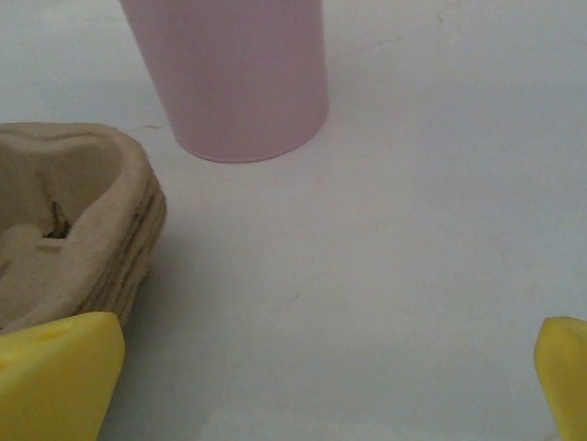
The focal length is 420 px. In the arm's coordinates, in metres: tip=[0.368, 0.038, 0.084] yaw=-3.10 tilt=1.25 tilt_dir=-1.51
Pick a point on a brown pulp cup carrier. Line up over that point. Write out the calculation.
Brown pulp cup carrier: at (42, 208)
Where the gripper would land: (337, 428)
Offset right in the picture ≈ -0.124 m
Offset up in the picture ≈ 0.075 m
Picture right, in the arm's axes = (cos(yaw), sin(yaw)) = (cos(-3.10), sin(-3.10)) = (-0.999, -0.042)
Picture up, in the arm's axes = (-sin(yaw), cos(yaw)) = (0.042, -0.999)
Move = offset right · picture right + offset up · picture up = -0.124 · (-0.999, -0.042) + 0.075 · (0.042, -0.999) = (0.127, -0.070) m
New position = tip + move = (0.368, 0.038) + (0.127, -0.070) = (0.495, -0.032) m
Distance to move = √(0.127² + (-0.070)²) = 0.145 m
Lined up already (within 0.02 m)? 0.145 ≥ 0.02, so no
